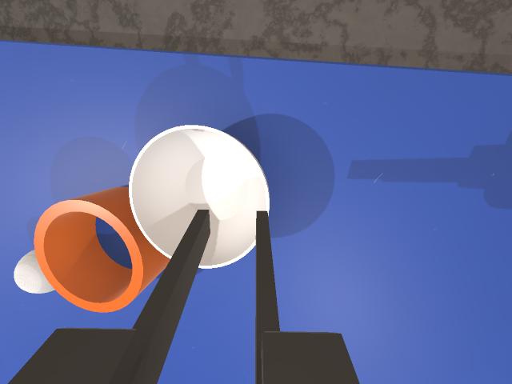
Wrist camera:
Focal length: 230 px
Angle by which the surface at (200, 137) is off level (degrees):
65
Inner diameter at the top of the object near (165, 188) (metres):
0.093
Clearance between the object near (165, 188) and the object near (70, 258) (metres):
0.007
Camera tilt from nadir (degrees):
16
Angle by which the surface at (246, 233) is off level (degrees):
64
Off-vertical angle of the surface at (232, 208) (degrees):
90
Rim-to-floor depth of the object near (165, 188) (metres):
0.040
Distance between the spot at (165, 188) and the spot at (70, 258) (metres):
0.109
